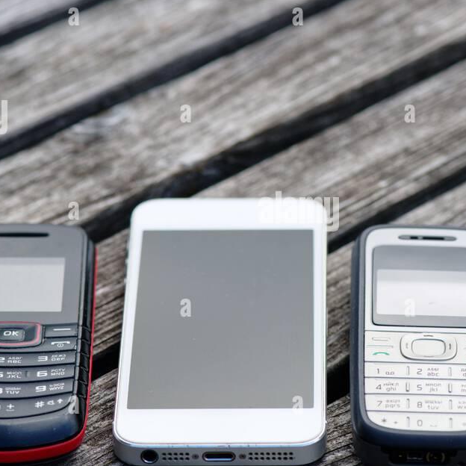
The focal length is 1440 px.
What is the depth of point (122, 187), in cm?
47.4
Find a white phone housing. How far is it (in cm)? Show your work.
Position in the image: (224, 422)
Edge pixels: (214, 464), (237, 200)
Span in the image = sqrt((237 - 214)^2 + (464 - 200)^2) = 265 px
True span ≈ 7.4 cm
Depth = focal length * true span / span in the image = 1440 * 7.4 / 265 = 40.2 cm
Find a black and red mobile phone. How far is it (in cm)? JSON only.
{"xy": [11, 343], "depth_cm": 41.1}
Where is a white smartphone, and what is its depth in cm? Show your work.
Position in the image: (224, 334)
Edge pixels: (208, 465), (240, 199)
Span in the image = sqrt((240 - 208)^2 + (465 - 199)^2) = 268 px
True span ≈ 7.7 cm
Depth = focal length * true span / span in the image = 1440 * 7.7 / 268 = 41.4 cm
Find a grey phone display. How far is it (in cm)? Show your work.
Position in the image: (224, 321)
Edge pixels: (127, 406), (311, 239)
Span in the image = sqrt((311 - 127)^2 + (406 - 239)^2) = 248 px
True span ≈ 7.2 cm
Depth = focal length * true span / span in the image = 1440 * 7.2 / 248 = 41.8 cm
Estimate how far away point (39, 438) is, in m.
0.39
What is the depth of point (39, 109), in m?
0.50
